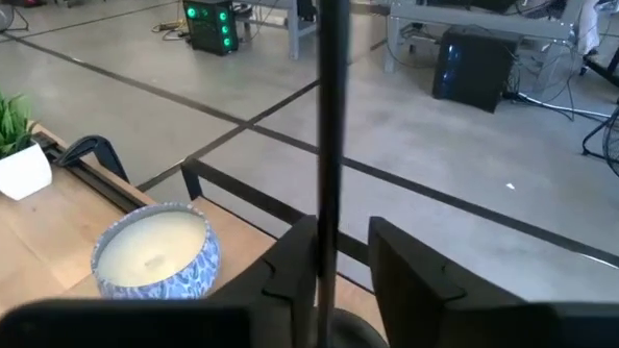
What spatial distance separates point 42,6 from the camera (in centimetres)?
537.9

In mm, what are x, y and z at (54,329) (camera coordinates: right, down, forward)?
(-26, 16, 35)

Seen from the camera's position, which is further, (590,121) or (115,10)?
(115,10)

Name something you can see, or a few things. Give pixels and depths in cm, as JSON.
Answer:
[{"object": "blue-patterned jar", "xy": [153, 252], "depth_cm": 17.6}, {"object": "white pot", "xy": [22, 172], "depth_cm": 46.7}]

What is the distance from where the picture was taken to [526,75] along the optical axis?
2.46 metres

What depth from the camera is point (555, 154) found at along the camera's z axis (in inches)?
75.09

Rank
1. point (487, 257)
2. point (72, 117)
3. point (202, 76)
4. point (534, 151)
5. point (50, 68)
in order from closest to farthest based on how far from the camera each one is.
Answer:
point (487, 257) → point (534, 151) → point (72, 117) → point (202, 76) → point (50, 68)

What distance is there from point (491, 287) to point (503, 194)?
1861 mm

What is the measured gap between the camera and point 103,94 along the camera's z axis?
2.76m

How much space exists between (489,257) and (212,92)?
227.2 cm

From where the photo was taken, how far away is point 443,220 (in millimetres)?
1549

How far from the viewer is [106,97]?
2.70 meters

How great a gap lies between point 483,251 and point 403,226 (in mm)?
336

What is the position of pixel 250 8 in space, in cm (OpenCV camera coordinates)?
(-62.4, -175.1, 357.7)

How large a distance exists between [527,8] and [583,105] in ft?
2.58

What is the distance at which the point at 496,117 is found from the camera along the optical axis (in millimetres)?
2275

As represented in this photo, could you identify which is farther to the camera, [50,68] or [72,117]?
[50,68]

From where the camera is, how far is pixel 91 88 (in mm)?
2859
